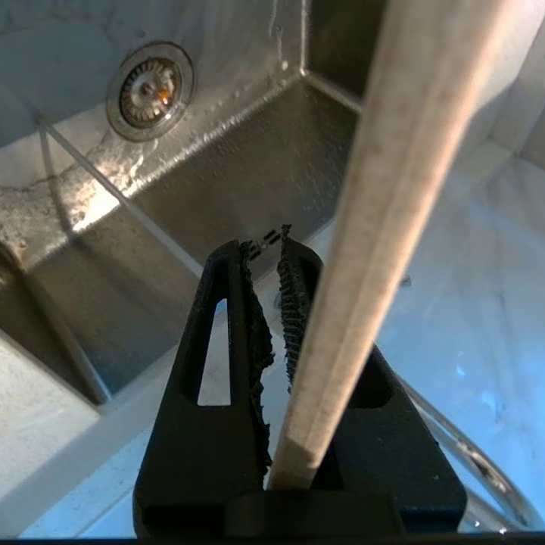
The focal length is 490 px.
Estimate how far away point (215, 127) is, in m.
0.639
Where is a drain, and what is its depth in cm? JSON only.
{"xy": [150, 89], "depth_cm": 54.0}
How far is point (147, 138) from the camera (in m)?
0.582
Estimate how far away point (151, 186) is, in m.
0.620
